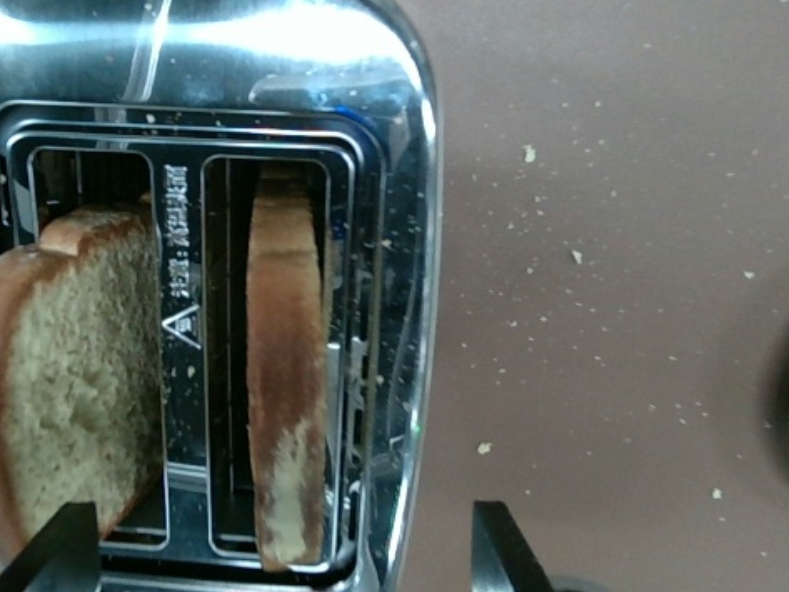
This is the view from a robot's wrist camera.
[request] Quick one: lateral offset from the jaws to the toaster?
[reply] Best guess: 0.047 m to the left.
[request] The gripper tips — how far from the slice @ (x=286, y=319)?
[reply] 0.052 m.
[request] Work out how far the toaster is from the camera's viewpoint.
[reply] I'd say 0.177 m.
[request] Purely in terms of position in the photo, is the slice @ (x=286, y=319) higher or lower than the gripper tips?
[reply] The slice @ (x=286, y=319) is higher in the photo.
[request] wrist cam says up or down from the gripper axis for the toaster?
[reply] Up in the wrist-cam view.
